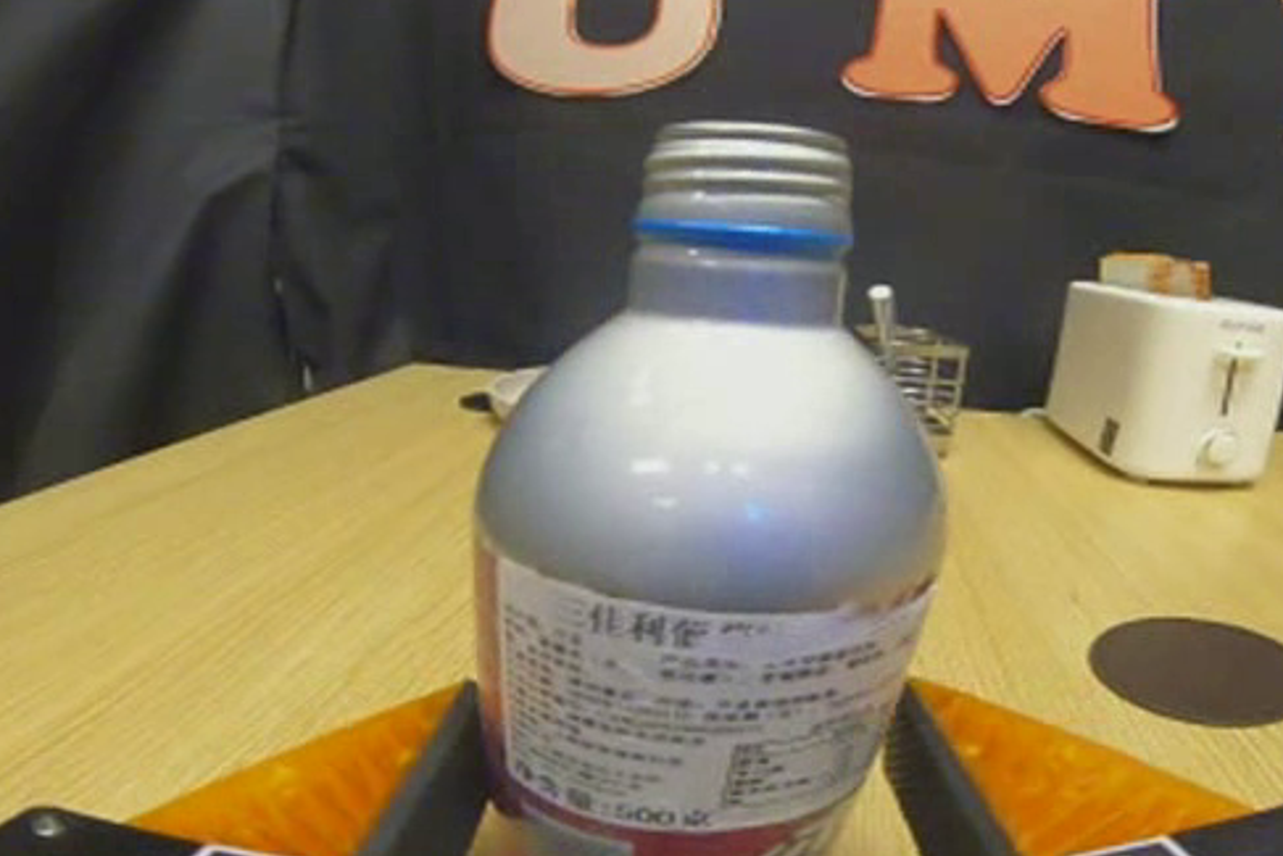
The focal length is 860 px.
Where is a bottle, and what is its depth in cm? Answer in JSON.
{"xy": [704, 551], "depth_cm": 10.9}
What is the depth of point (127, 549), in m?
0.394
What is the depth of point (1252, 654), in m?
0.311
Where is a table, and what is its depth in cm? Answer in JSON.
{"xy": [143, 630], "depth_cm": 32.0}
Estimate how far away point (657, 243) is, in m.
0.124
